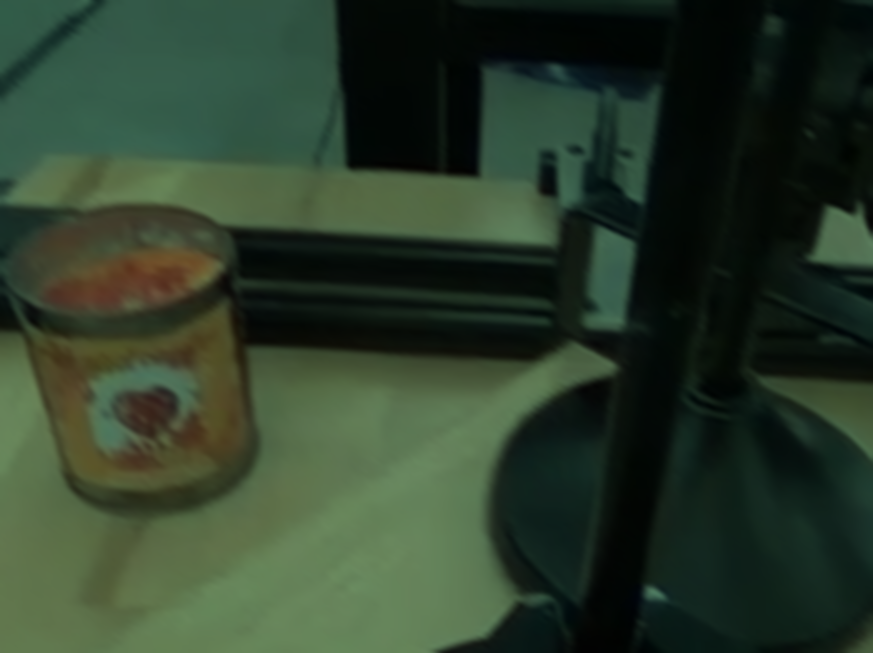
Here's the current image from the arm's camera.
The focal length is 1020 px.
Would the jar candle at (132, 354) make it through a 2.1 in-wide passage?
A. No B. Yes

A. No

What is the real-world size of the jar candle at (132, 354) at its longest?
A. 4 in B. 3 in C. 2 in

A. 4 in

